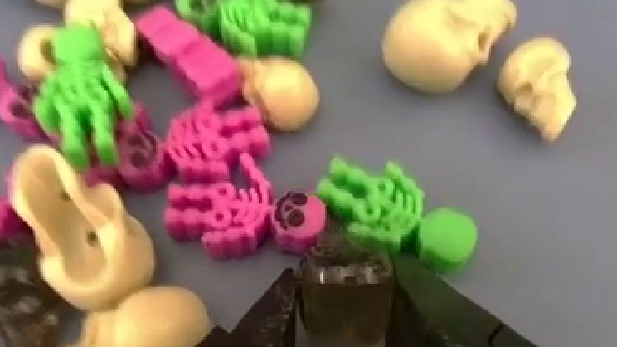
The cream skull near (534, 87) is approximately 2 cm in width.
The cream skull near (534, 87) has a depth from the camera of 12 cm.
